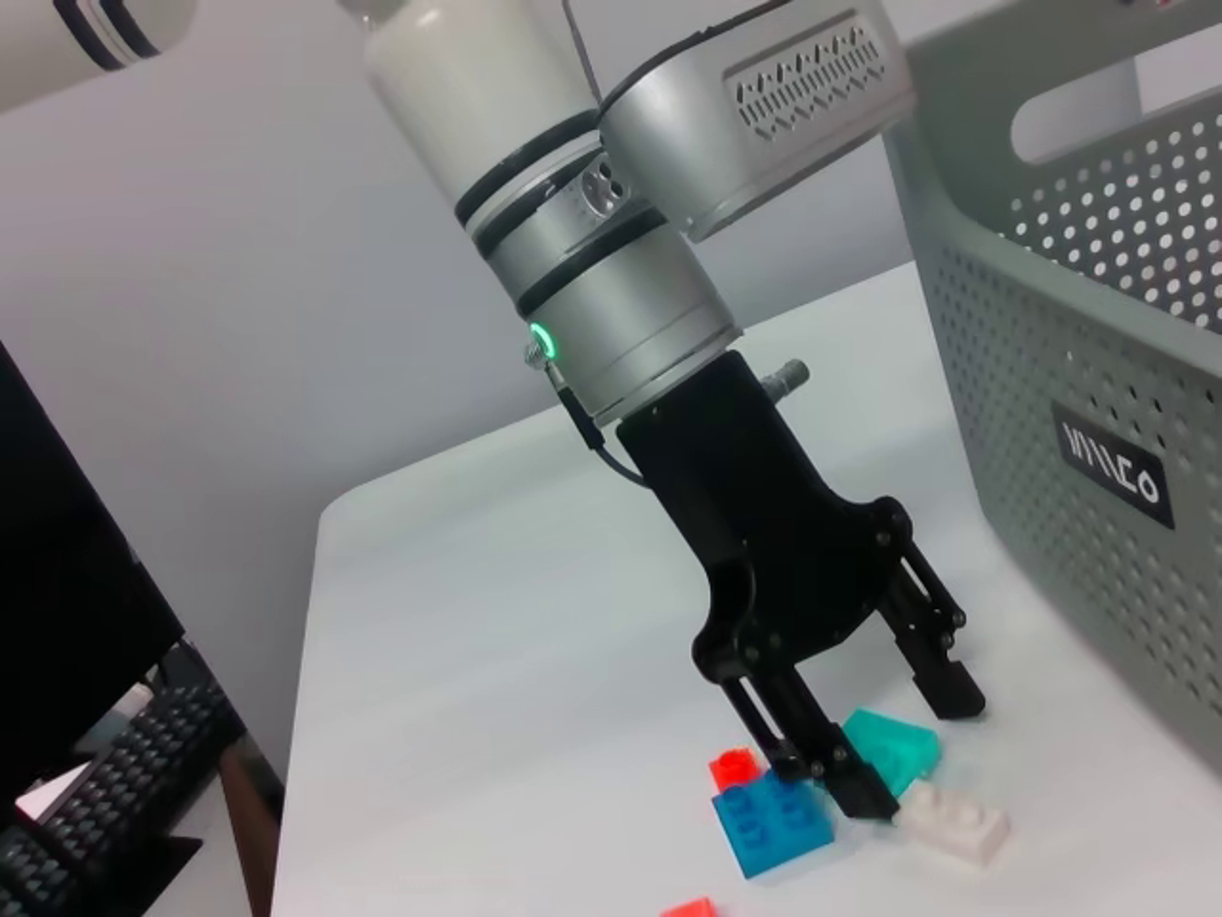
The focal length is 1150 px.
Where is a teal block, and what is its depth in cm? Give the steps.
Location: (894, 742)
Edge pixels: (867, 709), (928, 778)
Size in pixels = √((928 − 867)² + (778 − 709)²) = 92 px
Physical size ≈ 3.3 cm
Distance = focal length × physical size ÷ size in pixels = 1150 × 3.3 ÷ 92 = 41.2 cm
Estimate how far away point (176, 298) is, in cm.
73.7
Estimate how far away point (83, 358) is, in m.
0.740
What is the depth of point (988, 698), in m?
0.420
